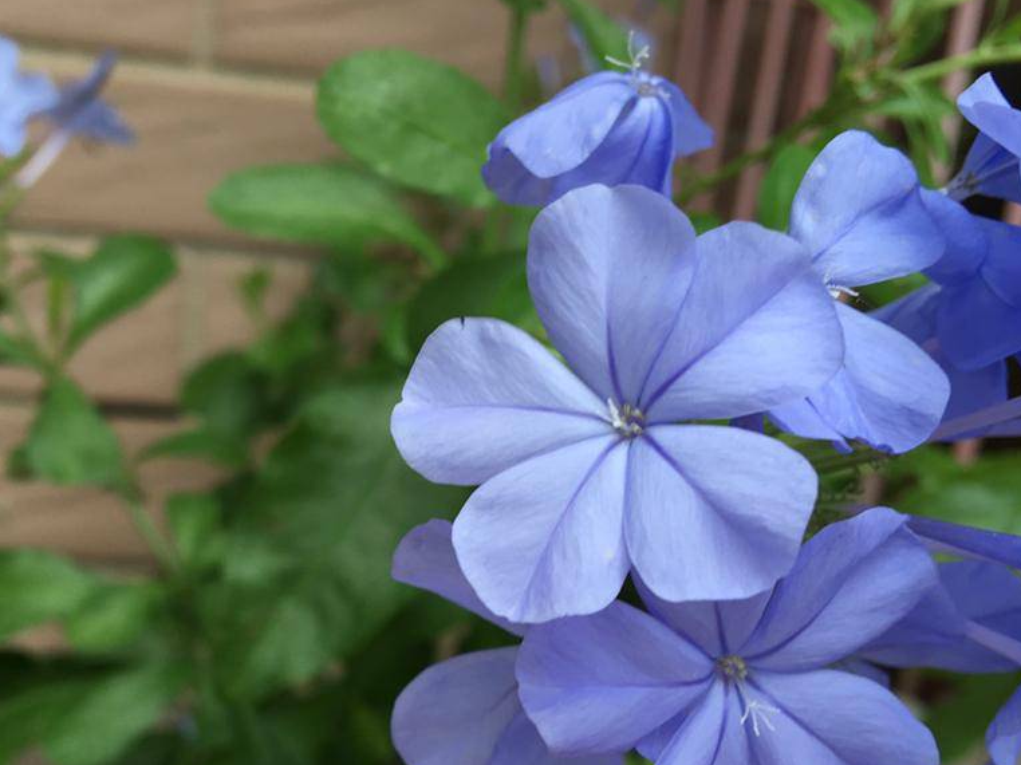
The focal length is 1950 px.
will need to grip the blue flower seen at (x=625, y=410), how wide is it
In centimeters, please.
2.9
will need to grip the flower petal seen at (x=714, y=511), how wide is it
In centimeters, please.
1.2
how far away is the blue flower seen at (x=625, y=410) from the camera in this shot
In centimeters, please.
12.5
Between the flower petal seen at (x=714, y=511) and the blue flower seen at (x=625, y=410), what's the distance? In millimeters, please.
9
